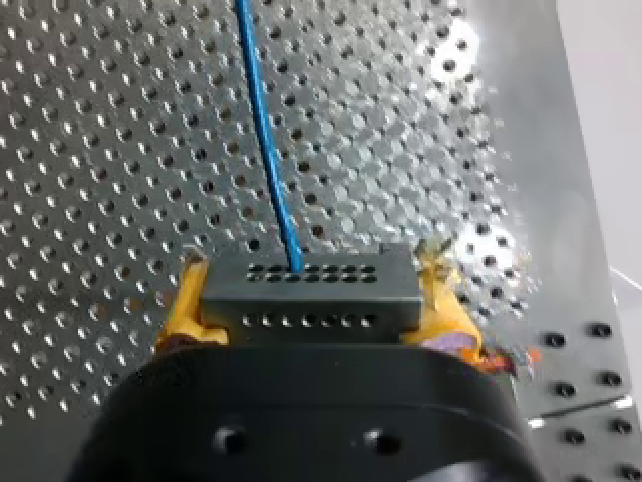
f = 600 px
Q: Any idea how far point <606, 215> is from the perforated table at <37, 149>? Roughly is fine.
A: About 36 cm.
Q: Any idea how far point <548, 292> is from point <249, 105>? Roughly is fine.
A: About 22 cm.
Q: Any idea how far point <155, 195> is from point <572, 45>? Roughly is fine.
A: About 28 cm.
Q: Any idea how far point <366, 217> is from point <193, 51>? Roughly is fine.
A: About 14 cm.
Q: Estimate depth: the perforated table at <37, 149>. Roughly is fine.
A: It's about 36 cm away.
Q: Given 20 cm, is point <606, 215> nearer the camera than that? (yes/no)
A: no
